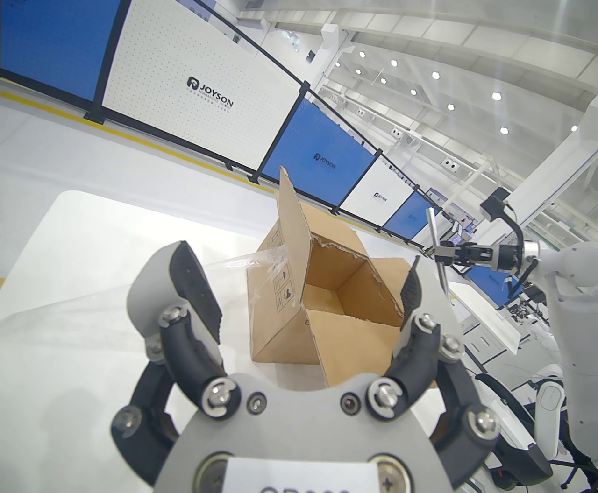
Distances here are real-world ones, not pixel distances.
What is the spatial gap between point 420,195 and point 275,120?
2.830 m

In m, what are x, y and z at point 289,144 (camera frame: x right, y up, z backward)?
(-0.158, 1.134, -2.468)

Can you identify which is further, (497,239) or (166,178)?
(497,239)

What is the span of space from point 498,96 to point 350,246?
268.01 inches

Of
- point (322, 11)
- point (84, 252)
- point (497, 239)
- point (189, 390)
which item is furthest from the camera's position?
point (322, 11)

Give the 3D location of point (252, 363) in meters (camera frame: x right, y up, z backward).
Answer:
(-0.090, -0.204, -0.383)

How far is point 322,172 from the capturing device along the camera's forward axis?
2.872 meters

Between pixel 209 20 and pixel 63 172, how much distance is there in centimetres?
144.7

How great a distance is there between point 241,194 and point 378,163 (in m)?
1.983

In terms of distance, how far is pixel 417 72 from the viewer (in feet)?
18.452

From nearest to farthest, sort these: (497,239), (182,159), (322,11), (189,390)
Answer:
(189,390) < (182,159) < (497,239) < (322,11)

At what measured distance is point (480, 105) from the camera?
5.008 metres

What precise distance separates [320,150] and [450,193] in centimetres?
489.3

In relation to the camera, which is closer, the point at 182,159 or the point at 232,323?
the point at 232,323

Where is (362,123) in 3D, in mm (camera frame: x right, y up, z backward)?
(1687, 3553, -6374)

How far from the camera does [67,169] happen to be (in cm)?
119.4

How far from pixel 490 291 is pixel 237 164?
5.596 metres

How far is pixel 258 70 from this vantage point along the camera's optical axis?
1.867m

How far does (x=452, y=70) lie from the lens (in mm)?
5014

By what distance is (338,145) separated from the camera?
105.99 inches

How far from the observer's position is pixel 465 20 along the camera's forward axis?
4168mm

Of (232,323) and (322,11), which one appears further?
(322,11)

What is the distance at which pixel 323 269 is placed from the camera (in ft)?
1.987
